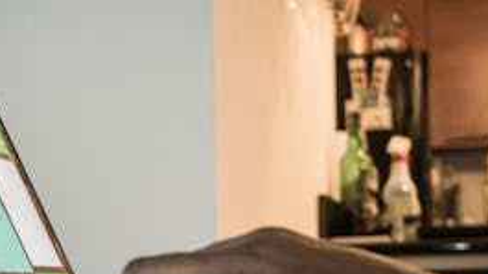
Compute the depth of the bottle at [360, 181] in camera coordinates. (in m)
3.43
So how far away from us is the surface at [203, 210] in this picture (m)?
1.60
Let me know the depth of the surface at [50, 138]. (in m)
1.65
